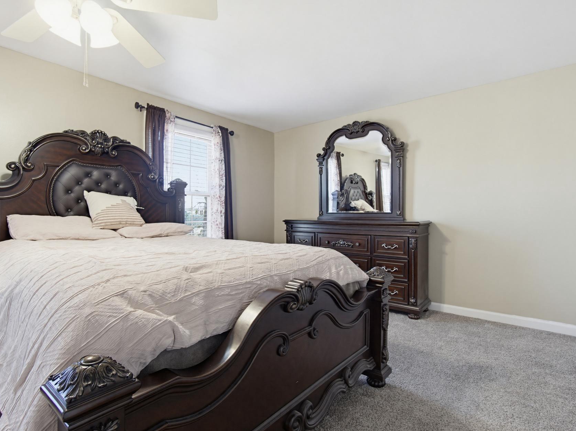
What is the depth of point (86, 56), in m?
1.409
